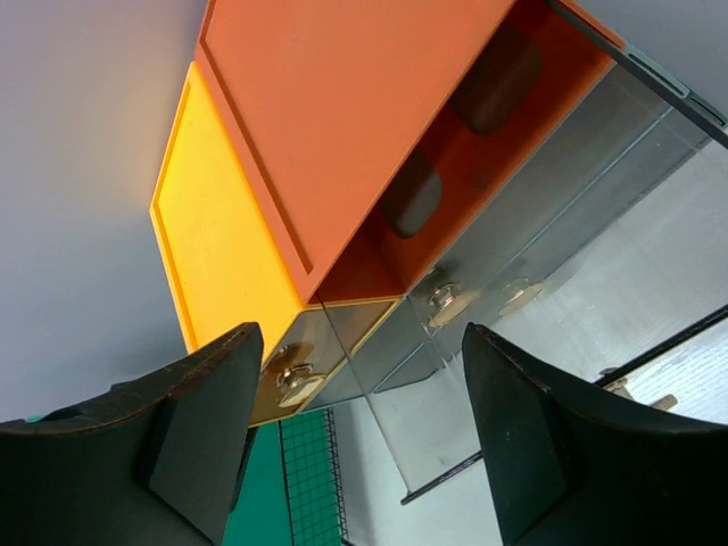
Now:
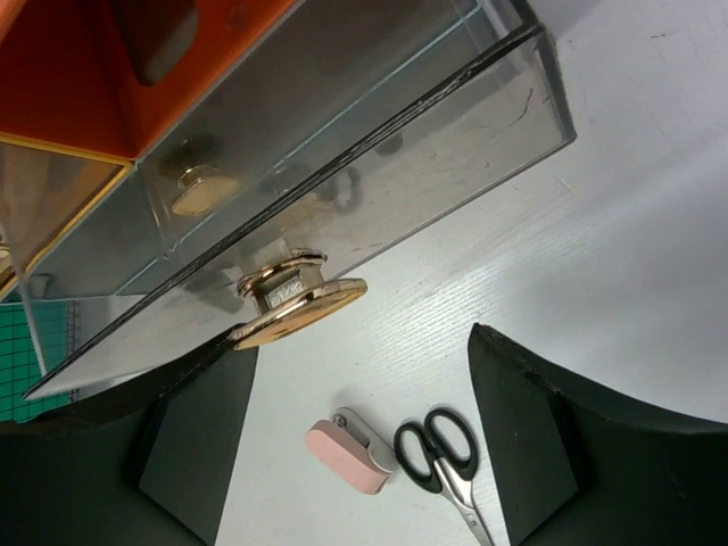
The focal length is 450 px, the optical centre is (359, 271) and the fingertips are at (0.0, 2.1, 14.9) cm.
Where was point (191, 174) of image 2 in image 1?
[440, 294]
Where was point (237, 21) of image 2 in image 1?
[479, 185]
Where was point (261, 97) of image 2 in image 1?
[494, 225]
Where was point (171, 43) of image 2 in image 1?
[418, 203]
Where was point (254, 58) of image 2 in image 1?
[493, 204]
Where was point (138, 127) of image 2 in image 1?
[402, 270]
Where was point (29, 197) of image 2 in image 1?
[320, 338]
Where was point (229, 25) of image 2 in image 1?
[472, 189]
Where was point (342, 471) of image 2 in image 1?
out of view
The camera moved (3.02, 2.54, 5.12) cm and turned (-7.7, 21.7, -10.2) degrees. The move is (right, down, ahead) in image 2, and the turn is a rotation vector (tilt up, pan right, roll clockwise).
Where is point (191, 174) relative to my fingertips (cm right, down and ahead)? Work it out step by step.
Same point in image 1: (440, 294)
Lens distortion: small
With the camera's turn undone = (440, 294) rotated by (7.7, -21.7, 10.2) degrees = (268, 232)
Shift in x = 268 - 191 = 77 px
Pixels from centre = 268 - 359 = -91 px
Depth = (focal length * move right - pixels from centre * move ahead) / shift = (450 * 3.02 - (-91) * 5.12) / 77 = (1359 - (-465.92)) / 77 = 1824.92 / 77 = 23.7 cm
Right of the camera = (x - centre x) * depth / focal length = (191 - 359) * 23.7 / 450 = -8.8 cm
Down from the camera = (y - centre y) * depth / focal length = (174 - 271) * 23.7 / 450 = -5.1 cm
From the fingertips = (right, down, depth) - fingertips = (-8.8, -5.1, 23.7) - (0.0, 2.1, 14.9) = (-8.8, -7.2, 8.8) cm
Between the fingers? no
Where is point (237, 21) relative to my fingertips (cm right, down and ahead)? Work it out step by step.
Same point in image 1: (479, 185)
Lens distortion: small
With the camera's turn undone = (479, 185) rotated by (7.7, -21.7, 10.2) degrees = (326, 132)
Shift in y = 132 - 21 = 111 px
Pixels from centre = 132 - 271 = -139 px
Depth = (focal length * move down - pixels from centre * move ahead) / shift = (450 * 2.54 - (-139) * 5.12) / 111 = (1143 - (-711.68)) / 111 = 1854.68 / 111 = 16.7 cm
Right of the camera = (x - centre x) * depth / focal length = (237 - 359) * 16.7 / 450 = -4.5 cm
Down from the camera = (y - centre y) * depth / focal length = (21 - 271) * 16.7 / 450 = -9.3 cm
From the fingertips = (right, down, depth) - fingertips = (-4.5, -9.3, 16.7) - (0.0, 2.1, 14.9) = (-4.5, -11.4, 1.8) cm
Between the fingers? no
